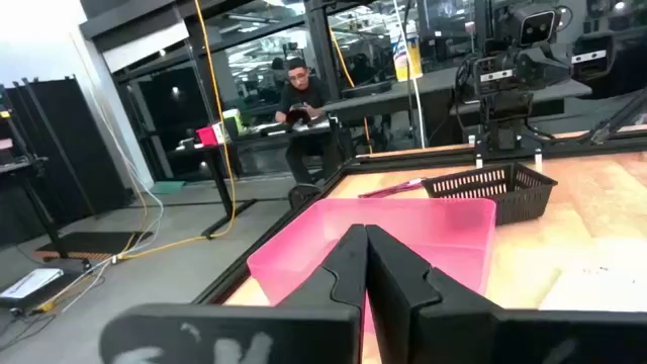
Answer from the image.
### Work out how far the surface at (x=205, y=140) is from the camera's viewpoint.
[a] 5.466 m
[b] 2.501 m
b

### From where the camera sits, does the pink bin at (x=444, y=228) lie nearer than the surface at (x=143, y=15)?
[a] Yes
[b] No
a

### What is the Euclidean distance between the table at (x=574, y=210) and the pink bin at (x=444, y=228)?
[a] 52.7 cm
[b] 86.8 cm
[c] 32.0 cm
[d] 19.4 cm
d

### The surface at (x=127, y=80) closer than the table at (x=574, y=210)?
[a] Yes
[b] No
b

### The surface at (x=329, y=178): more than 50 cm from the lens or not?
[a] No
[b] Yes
b

